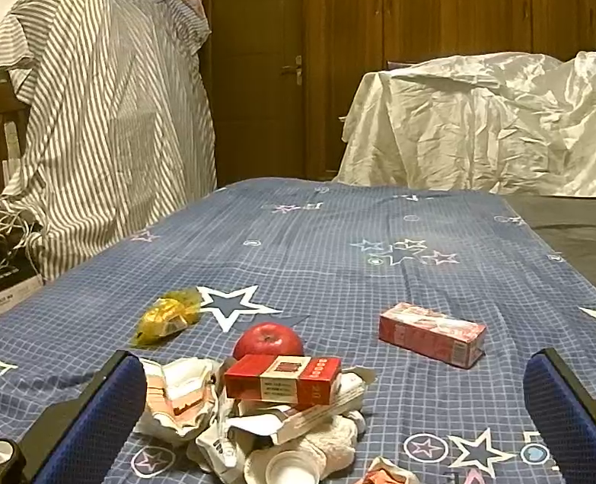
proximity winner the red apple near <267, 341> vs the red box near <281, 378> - the red box
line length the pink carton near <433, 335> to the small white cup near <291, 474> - 26.2 cm
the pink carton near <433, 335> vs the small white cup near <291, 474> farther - the pink carton
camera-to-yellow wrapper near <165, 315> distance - 55.4 cm
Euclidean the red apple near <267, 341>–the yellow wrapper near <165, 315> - 16.2 cm
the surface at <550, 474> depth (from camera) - 31.2 cm
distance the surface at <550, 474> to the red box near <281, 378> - 23.9 cm
